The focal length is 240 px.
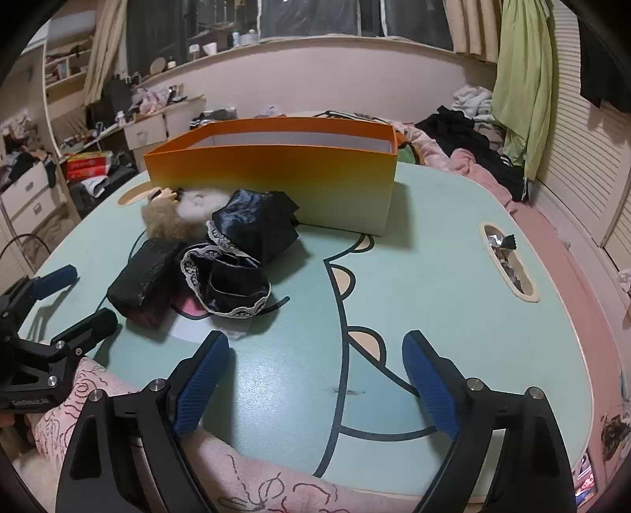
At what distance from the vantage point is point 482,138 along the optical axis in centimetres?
80.0

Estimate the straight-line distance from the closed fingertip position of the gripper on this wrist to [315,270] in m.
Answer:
0.048

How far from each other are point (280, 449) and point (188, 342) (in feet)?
0.253

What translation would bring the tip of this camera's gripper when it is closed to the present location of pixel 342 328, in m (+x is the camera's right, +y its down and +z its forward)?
(0.014, -0.004, 0.001)

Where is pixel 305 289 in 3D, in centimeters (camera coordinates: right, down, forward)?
(-0.6, 1.3, 15.1)

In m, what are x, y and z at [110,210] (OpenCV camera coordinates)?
(-0.295, -0.085, 0.251)

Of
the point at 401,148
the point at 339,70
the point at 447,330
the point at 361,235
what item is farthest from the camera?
the point at 339,70

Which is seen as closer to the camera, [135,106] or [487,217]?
[487,217]

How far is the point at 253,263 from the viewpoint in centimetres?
13.2

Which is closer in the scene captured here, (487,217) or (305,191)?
(305,191)

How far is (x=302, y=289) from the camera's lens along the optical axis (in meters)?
0.152

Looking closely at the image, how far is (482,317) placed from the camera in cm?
13.0

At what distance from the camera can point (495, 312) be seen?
0.432 ft

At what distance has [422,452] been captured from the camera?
0.078 metres

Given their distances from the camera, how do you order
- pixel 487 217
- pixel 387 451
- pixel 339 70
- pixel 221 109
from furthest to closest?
pixel 221 109
pixel 339 70
pixel 487 217
pixel 387 451

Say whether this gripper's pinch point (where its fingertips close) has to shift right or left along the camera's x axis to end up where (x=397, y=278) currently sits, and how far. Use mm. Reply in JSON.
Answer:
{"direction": "right", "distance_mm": 54}

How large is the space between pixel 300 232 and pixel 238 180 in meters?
0.067

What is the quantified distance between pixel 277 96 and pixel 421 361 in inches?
61.09

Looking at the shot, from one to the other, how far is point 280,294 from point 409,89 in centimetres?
142.4

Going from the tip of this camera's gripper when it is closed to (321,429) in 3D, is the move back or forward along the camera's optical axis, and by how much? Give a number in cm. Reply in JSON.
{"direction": "back", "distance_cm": 3.9}

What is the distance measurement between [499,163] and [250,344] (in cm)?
112.3

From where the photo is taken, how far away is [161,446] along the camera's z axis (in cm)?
4.1

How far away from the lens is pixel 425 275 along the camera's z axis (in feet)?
0.522

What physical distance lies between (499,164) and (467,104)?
0.473 m

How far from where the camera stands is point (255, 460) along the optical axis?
0.078 metres

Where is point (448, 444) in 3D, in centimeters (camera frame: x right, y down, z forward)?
(6.2, 8.2, 7.8)

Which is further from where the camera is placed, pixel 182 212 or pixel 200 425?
pixel 182 212
